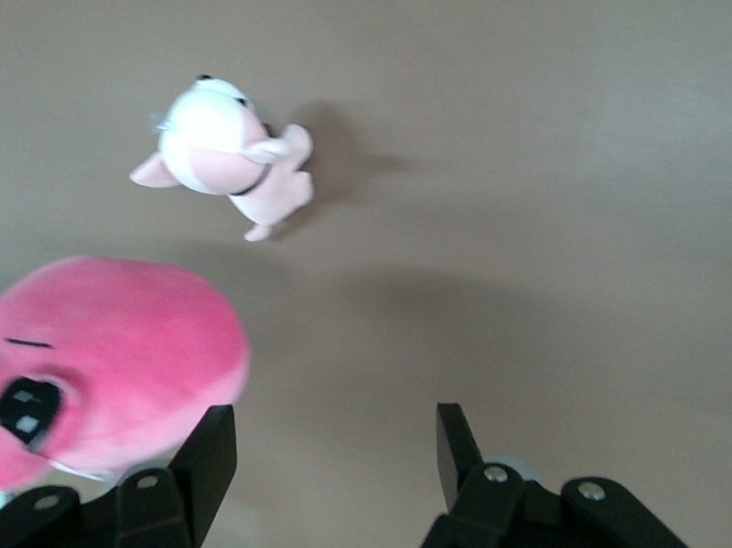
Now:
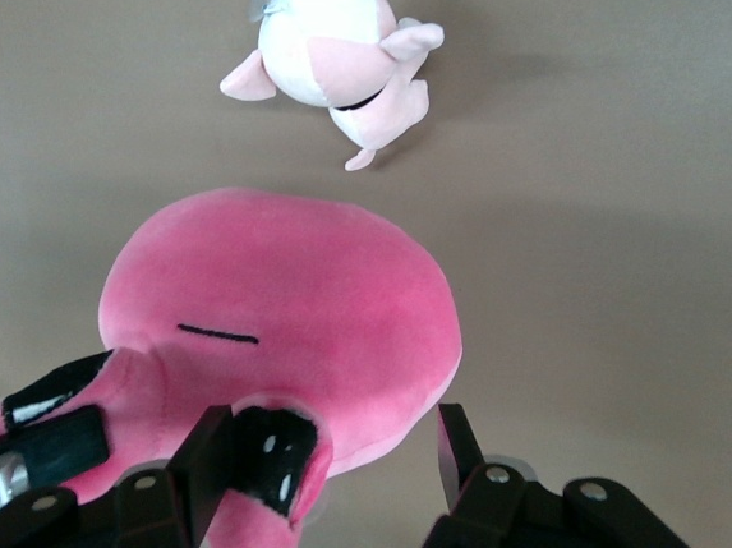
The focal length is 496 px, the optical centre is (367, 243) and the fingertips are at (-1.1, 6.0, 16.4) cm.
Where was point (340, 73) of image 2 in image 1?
[212, 172]
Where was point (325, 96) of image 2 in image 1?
[207, 188]
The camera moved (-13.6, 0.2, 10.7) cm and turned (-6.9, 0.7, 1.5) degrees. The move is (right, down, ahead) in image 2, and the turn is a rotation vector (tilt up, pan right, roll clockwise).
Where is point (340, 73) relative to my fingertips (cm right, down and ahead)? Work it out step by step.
In image 1: (212, 172)
Lens distortion: small
Without the rotation = (212, 172) rotated by (6.9, -0.7, -1.5) degrees = (199, 114)
Shift in x = 199 − 340 = -141 px
Pixels from centre = 199 − 367 = -168 px
Depth = (focal length × move right − pixels from centre × move ahead) ÷ shift = (496 × (-13.6) − (-168) × 10.7) ÷ (-141) = (-6745.6 − (-1797.6)) ÷ (-141) = -4948 ÷ (-141) = 35.1 cm
Right of the camera = (x − centre x) × depth ÷ focal length = (340 − 367) × 35.1 ÷ 496 = -1.9 cm
Down from the camera = (y − centre y) × depth ÷ focal length = (73 − 243) × 35.1 ÷ 496 = -12.0 cm
From the fingertips = (right, down, depth) − fingertips = (-1.9, -12.0, 35.1) − (-1.1, 6.0, 16.4) = (-0.8, -18.0, 18.7) cm
Would closing now pinch that exact spot? no
